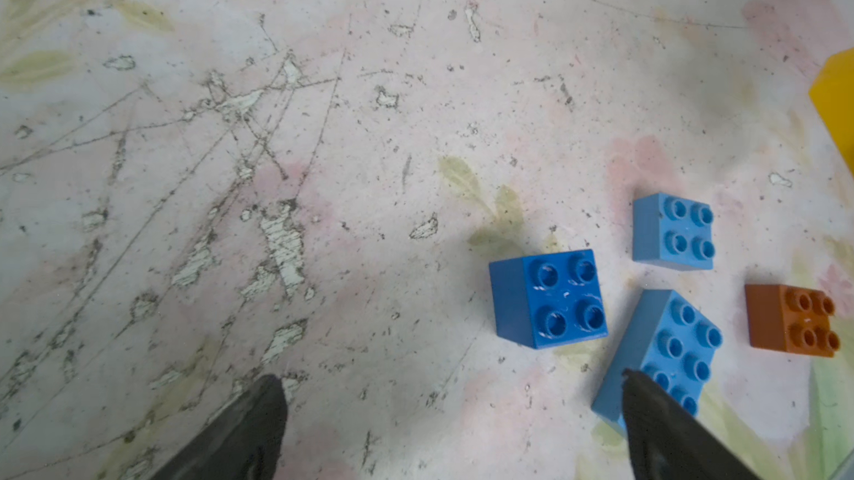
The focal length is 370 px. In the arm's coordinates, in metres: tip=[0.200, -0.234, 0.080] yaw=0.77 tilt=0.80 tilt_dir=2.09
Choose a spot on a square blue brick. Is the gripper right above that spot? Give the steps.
Square blue brick: pixel (546, 289)
Going straight down, the gripper lands at: (414, 359)
Error right in the picture ~ 0.043 m
Error up in the picture ~ 0.025 m
Picture right, in the arm's axes = (cos(yaw), sin(yaw)) = (cos(0.77), sin(0.77)) = (0.718, 0.696)
Picture up, in the arm's axes = (-sin(yaw), cos(yaw)) = (-0.696, 0.718)
Move = error right * picture right + error up * picture up = 0.043 * (0.718, 0.696) + 0.025 * (-0.696, 0.718) = (0.013, 0.048) m
Target = tip + move = (0.200, -0.234) + (0.013, 0.048) = (0.213, -0.186) m
Length of the move = sqrt(0.013**2 + 0.048**2) = 0.050 m
Lined up (within 0.02 m)? 0.050 >= 0.02, so no
